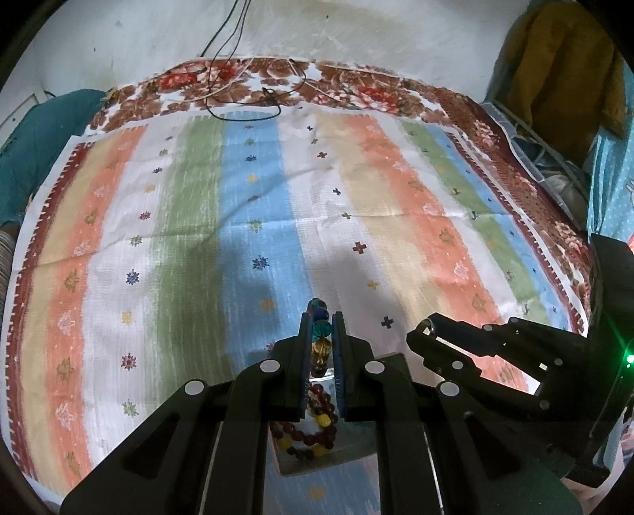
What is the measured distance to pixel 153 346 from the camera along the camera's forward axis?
220 mm

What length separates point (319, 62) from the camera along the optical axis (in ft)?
2.17

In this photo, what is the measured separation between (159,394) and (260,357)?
129mm

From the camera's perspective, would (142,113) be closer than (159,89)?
Yes

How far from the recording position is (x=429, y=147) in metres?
0.60

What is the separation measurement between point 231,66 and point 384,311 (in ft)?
2.86

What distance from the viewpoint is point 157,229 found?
0.995ft

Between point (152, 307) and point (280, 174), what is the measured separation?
0.983 ft

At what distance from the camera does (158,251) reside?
0.29 metres

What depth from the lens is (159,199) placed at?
1.090 feet

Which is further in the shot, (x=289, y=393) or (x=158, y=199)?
(x=158, y=199)

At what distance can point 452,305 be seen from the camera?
332 mm

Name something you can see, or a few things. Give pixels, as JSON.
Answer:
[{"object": "multicoloured glass-bead bracelet", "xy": [320, 329]}]

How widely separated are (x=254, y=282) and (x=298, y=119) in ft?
1.45

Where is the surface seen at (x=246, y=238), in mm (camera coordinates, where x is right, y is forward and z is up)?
(-104, 328, 32)

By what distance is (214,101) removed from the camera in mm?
527

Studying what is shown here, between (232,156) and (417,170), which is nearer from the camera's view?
(232,156)

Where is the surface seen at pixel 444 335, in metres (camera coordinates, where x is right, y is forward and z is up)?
(0.090, 0.157, -0.054)
